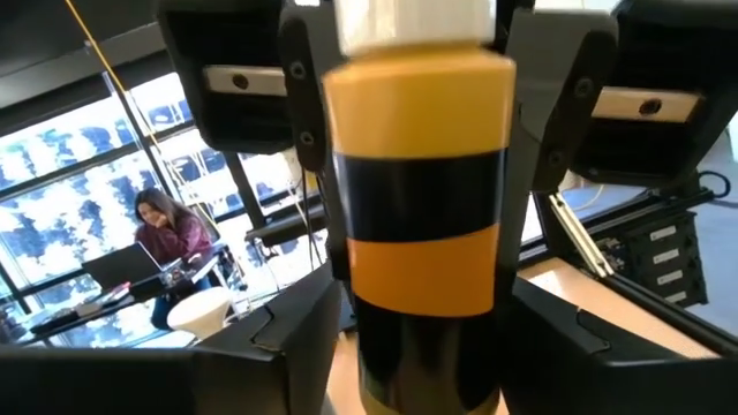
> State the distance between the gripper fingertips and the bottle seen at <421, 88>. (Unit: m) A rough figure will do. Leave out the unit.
0.07
